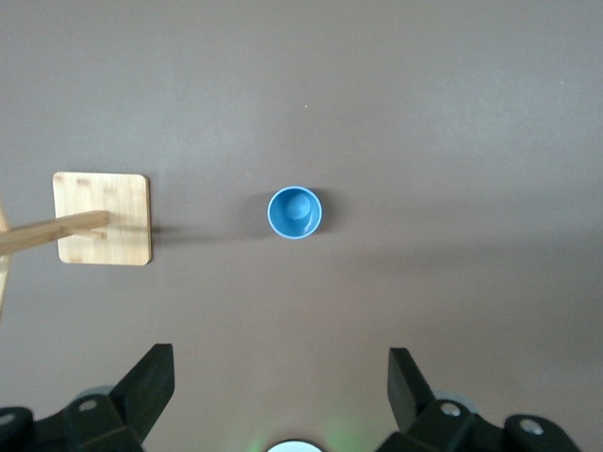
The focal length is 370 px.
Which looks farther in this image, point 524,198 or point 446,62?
point 524,198

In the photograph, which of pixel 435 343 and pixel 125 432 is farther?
pixel 435 343

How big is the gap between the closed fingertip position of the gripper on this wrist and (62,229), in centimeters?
46.9

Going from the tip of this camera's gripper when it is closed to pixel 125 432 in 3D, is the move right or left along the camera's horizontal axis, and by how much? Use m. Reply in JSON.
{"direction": "left", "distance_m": 0.034}

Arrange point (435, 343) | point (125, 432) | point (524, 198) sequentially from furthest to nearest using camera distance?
point (435, 343)
point (524, 198)
point (125, 432)

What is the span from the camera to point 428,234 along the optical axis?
65.4cm

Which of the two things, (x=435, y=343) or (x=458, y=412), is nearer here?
(x=458, y=412)

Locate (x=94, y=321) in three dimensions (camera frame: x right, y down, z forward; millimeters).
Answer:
(-392, 171, 677)

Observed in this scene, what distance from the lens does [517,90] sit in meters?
0.614

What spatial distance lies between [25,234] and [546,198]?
0.797m

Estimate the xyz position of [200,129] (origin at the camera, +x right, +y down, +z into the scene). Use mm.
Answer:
(-178, -171, 620)

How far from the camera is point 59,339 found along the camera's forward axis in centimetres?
68.2

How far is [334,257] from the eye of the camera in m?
0.660

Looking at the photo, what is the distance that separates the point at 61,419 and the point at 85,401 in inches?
0.66

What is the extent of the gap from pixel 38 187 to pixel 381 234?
610 mm

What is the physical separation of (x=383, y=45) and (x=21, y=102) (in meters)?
0.616

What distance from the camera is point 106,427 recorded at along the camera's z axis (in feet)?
0.335

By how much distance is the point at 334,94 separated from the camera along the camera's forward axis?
24.14 inches

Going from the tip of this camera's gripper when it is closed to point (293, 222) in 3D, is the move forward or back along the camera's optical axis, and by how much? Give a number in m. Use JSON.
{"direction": "forward", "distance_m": 0.463}

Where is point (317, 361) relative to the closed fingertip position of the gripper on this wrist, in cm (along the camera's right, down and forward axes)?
(3.4, 18.7, 52.8)

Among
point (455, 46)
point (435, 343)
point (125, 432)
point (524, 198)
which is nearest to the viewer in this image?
point (125, 432)

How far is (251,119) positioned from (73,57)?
1.010 ft

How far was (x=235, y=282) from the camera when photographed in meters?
0.666

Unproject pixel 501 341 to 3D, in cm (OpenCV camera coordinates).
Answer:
(37.5, 21.2, 68.9)

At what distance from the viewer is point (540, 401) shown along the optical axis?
711mm

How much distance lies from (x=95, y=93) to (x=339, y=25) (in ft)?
1.387

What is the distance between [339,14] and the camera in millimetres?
592
